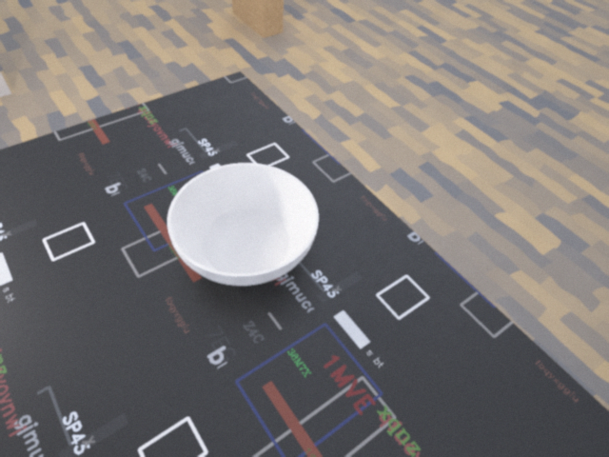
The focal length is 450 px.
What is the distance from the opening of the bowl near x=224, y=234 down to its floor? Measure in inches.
1.7
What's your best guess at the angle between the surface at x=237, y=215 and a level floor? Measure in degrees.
0
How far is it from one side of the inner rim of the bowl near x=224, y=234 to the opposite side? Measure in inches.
5.5
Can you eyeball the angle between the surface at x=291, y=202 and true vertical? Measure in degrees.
34
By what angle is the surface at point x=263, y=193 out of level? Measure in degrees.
49
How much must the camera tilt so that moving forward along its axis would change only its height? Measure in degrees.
40
